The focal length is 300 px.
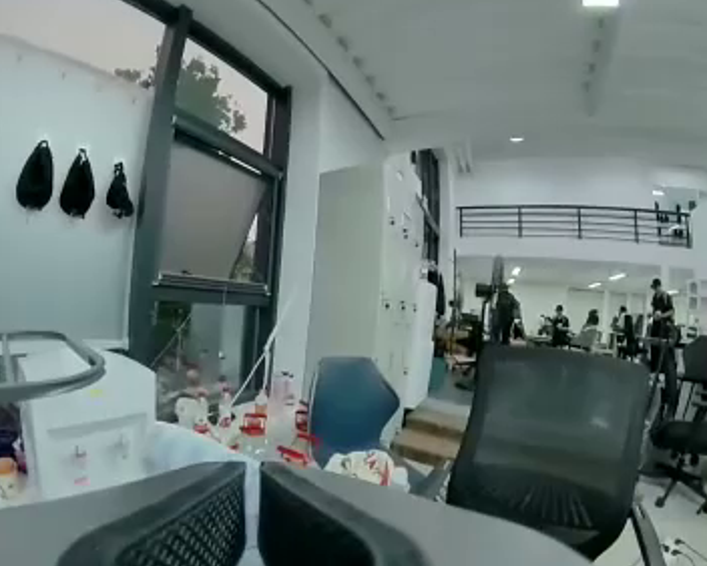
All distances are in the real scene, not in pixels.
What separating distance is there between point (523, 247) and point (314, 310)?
20.566 ft

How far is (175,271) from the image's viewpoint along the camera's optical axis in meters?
1.317

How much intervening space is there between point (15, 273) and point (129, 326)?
502 mm

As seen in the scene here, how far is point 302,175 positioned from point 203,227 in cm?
71.9

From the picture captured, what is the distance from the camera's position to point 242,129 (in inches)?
68.75

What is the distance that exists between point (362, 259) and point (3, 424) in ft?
5.799

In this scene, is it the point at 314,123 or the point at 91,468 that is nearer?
the point at 91,468

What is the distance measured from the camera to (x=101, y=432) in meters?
0.455

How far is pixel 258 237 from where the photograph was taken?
73.13 inches

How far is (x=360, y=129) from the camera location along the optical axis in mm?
2464

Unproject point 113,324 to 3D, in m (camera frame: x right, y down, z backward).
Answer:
(-0.979, 0.160, -0.981)

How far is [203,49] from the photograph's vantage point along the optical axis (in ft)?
4.622

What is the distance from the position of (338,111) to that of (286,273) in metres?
1.254

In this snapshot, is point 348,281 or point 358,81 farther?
point 358,81

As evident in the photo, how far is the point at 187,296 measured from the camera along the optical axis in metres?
1.268

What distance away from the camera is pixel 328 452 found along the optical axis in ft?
3.531

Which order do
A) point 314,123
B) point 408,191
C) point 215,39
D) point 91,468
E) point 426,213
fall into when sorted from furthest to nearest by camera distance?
point 426,213 → point 408,191 → point 314,123 → point 215,39 → point 91,468

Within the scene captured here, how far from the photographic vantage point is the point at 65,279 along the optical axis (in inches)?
31.36

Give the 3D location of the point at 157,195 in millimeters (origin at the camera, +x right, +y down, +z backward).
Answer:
(-805, -398, -1090)

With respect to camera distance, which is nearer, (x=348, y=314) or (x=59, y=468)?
(x=59, y=468)

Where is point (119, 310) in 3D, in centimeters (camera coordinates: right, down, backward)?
(-96.6, 10.0, -101.0)

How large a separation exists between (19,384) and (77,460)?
40.5 centimetres

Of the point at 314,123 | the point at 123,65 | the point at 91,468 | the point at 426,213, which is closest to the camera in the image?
the point at 91,468
